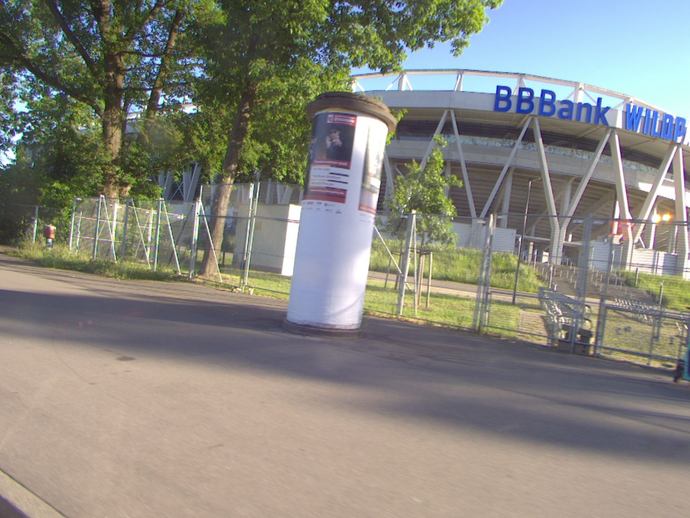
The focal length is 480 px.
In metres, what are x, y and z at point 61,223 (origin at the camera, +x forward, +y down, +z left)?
(22.74, -1.56, 13.11)

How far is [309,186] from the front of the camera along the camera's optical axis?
8.37 m

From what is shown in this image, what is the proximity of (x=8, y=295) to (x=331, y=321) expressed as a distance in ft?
20.4

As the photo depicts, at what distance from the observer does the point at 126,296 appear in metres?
10.7

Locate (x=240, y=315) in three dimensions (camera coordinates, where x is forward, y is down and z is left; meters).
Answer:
(9.57, 1.09, 2.09)

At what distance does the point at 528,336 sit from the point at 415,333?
336 centimetres

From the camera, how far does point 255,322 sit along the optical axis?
894cm

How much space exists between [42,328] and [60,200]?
18.5 m

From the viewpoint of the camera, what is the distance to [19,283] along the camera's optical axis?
36.6ft

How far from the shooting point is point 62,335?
21.0 feet

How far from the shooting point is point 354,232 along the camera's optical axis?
821 cm

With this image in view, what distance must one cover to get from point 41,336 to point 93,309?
242 centimetres

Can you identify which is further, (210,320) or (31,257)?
(31,257)

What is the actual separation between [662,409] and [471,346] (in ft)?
11.7

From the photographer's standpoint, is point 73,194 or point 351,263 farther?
point 73,194

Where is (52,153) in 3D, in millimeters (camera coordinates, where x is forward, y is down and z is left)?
(35679, -7298, 21107)

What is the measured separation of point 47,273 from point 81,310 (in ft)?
21.0

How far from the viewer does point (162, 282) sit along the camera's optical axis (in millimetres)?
15088

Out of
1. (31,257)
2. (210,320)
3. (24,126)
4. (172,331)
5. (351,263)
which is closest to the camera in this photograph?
(172,331)

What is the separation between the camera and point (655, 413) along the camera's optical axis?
5453mm

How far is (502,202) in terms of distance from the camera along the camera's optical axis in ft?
236

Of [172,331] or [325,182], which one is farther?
[325,182]

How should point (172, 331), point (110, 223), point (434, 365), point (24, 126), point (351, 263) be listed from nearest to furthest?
1. point (434, 365)
2. point (172, 331)
3. point (351, 263)
4. point (110, 223)
5. point (24, 126)
